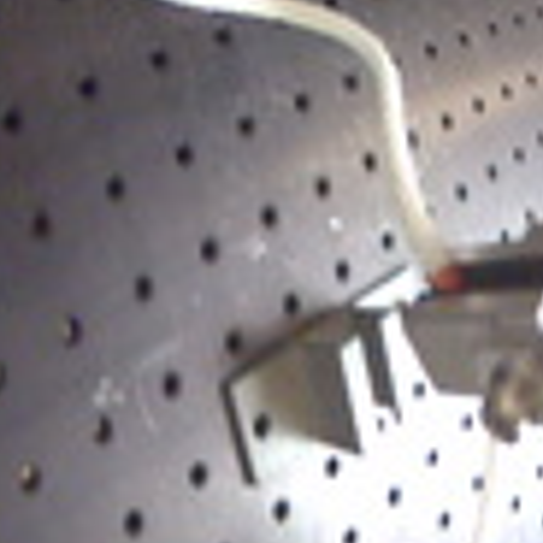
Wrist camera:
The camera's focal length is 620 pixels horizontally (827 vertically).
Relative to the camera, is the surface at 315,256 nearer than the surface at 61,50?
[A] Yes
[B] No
B
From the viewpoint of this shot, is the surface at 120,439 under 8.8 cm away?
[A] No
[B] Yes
A
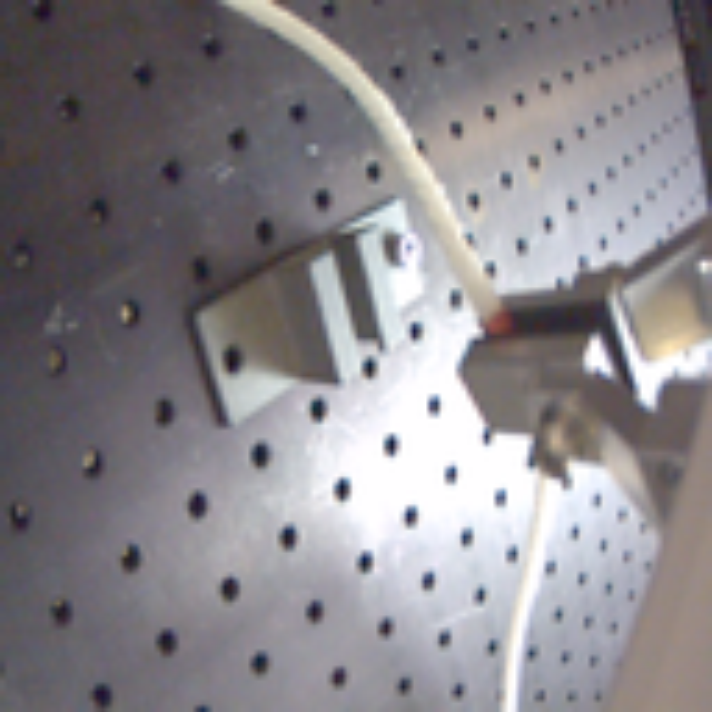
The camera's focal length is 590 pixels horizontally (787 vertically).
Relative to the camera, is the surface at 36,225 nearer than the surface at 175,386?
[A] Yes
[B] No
A
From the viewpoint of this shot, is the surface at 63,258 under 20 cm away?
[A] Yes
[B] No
A
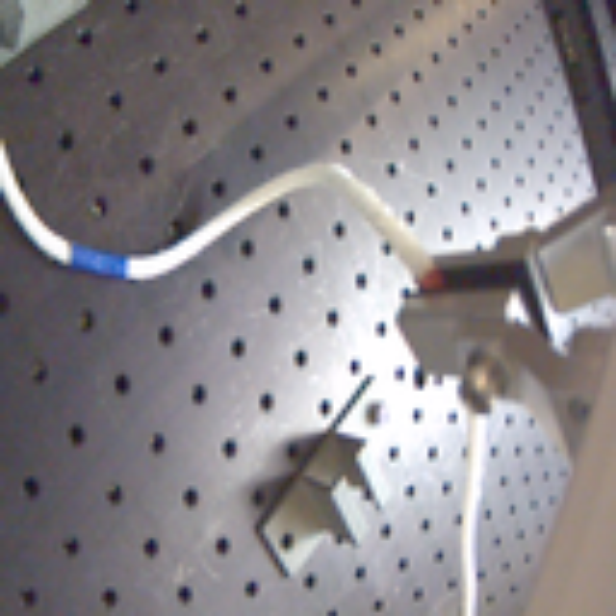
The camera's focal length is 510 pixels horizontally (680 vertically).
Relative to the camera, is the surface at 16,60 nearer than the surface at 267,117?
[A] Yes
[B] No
A
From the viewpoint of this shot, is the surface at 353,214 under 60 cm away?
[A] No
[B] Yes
B
